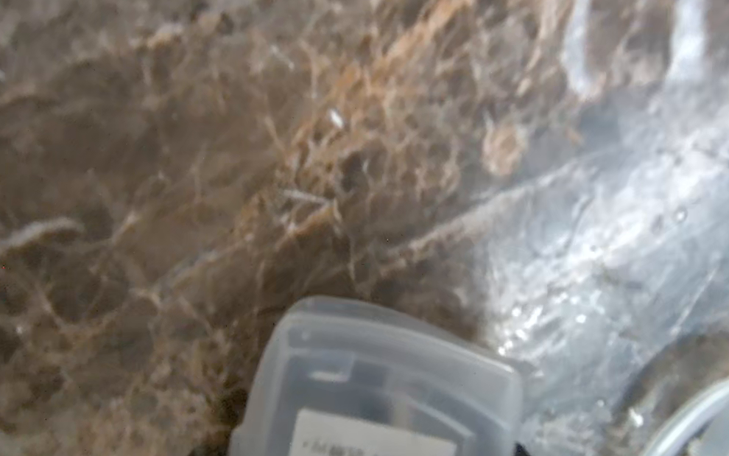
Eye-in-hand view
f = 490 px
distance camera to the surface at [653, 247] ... 8.7 cm
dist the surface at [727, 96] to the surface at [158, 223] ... 9.6 cm
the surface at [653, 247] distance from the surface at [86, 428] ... 10.9 cm
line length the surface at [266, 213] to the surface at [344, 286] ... 1.8 cm
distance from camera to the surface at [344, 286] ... 8.9 cm
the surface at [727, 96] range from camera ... 8.0 cm
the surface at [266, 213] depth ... 8.4 cm
